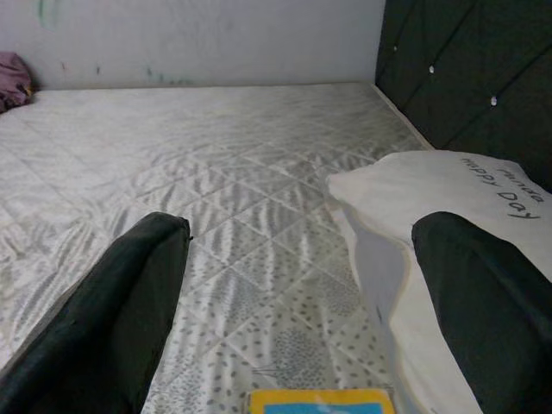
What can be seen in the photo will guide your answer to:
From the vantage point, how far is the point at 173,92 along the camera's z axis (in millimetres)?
1217

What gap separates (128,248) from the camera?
7.4 centimetres

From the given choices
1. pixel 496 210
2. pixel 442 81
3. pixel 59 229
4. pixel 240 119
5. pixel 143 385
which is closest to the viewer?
pixel 143 385

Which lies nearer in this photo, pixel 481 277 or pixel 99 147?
pixel 481 277

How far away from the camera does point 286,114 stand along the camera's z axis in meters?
1.050

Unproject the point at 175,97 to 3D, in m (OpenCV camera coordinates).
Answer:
(-0.344, -0.360, 1.185)

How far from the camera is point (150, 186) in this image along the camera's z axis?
745 mm

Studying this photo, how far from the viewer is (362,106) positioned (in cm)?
108.8

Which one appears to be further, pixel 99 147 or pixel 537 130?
pixel 99 147

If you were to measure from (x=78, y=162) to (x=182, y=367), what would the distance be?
617 millimetres

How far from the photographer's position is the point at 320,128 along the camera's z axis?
0.969m

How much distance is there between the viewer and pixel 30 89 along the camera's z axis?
3.923ft

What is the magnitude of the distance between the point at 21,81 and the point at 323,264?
3.921 feet

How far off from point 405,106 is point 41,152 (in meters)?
0.977

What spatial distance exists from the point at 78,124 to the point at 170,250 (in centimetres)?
109.7

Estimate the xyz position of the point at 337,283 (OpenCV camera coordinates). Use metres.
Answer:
(0.092, 0.121, 0.535)

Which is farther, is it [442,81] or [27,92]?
[27,92]

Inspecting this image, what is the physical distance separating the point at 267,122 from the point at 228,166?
263 millimetres

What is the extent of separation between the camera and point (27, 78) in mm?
1175

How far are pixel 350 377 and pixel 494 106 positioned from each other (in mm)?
544

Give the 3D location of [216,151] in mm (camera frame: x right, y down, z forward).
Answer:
(-149, -129, 868)

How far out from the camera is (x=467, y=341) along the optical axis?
3.15 inches

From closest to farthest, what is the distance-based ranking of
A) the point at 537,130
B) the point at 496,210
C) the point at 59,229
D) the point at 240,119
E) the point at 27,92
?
the point at 496,210 < the point at 537,130 < the point at 59,229 < the point at 240,119 < the point at 27,92
